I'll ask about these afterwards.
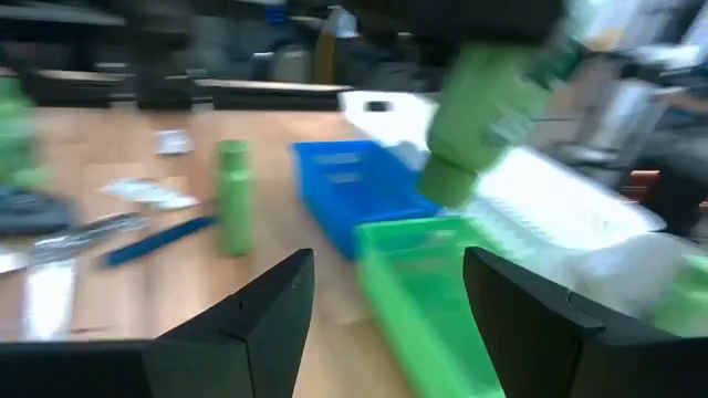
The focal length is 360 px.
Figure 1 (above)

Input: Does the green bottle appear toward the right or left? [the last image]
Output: Left
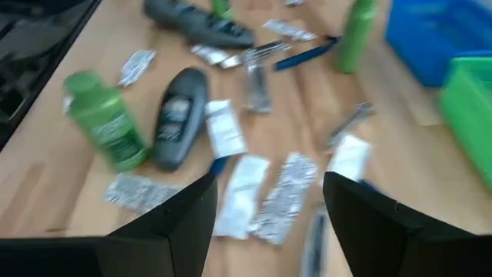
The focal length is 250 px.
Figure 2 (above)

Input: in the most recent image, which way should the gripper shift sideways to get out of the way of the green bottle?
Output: Right
